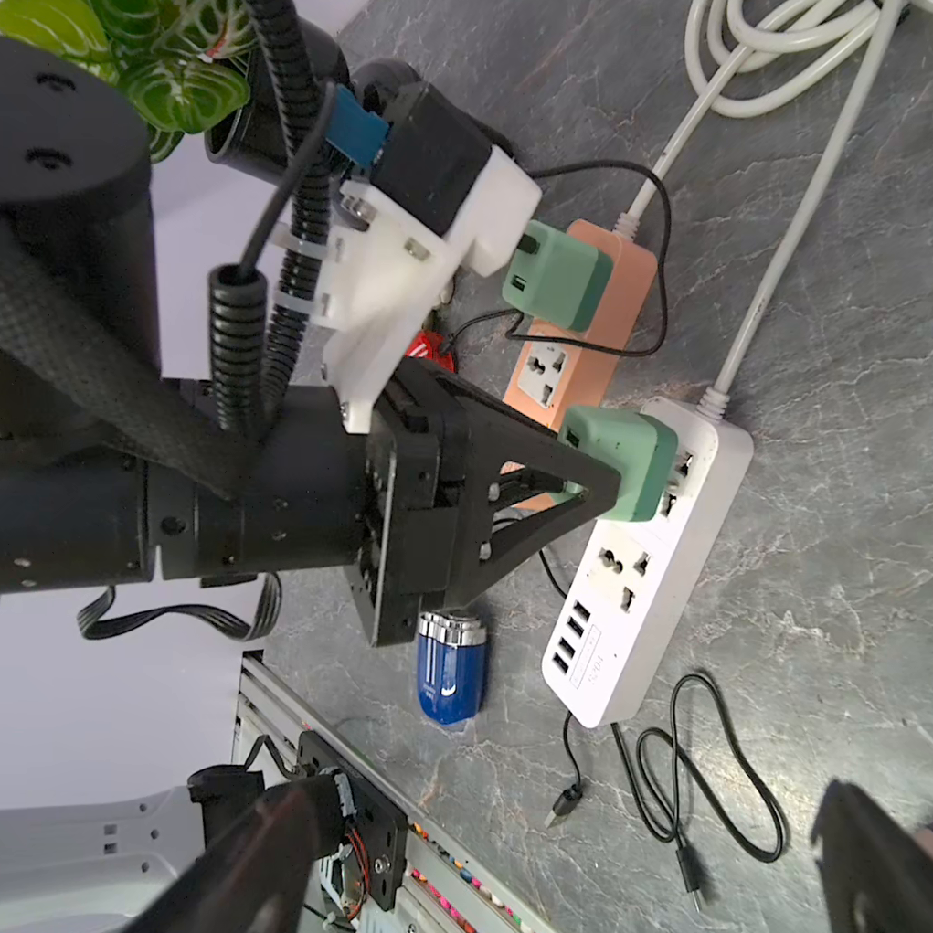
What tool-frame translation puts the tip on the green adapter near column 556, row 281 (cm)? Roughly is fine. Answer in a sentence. Relative to the jaws and in their own frame, the green adapter near column 556, row 281 is 0 centimeters to the left, 3 centimeters up and 25 centimeters forward.
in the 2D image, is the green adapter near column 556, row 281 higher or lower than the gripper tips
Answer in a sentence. In the 2D image, the green adapter near column 556, row 281 appears higher than the gripper tips.
